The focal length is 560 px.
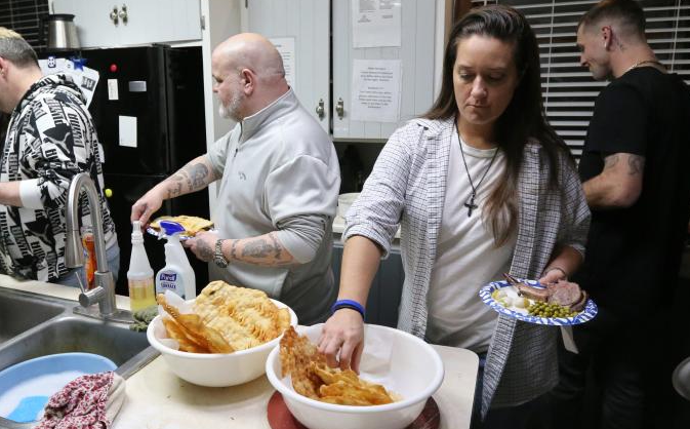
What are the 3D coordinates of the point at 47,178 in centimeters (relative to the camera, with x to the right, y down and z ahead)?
(-89, -11, 168)

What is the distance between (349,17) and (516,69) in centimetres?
168

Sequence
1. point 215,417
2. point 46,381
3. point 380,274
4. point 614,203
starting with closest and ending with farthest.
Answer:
point 215,417 → point 46,381 → point 614,203 → point 380,274

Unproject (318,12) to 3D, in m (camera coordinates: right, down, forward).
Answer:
(-0.13, -0.98, 2.76)

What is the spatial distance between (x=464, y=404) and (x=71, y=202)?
989 millimetres

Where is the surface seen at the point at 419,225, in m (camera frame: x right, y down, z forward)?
(0.17, 0.03, 1.27)

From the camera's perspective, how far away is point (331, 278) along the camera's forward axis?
5.86 feet

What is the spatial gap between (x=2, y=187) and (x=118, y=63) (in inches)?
55.2

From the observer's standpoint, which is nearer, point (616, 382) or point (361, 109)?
point (616, 382)

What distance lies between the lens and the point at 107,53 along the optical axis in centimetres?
284

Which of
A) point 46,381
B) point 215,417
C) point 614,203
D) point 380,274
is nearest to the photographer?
point 215,417

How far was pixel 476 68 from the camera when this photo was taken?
1185 mm

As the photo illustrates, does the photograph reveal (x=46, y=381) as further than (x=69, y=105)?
No

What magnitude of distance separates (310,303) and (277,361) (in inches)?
27.5

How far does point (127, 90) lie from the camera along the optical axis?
9.25 ft

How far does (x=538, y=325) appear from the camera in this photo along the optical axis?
4.46 ft

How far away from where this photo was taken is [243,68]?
1598mm

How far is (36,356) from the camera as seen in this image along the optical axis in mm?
1422

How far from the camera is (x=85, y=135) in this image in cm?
183

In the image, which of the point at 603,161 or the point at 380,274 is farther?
the point at 380,274

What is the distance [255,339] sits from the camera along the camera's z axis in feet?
3.66

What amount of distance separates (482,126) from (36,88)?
145 cm

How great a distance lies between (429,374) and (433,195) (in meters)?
0.41
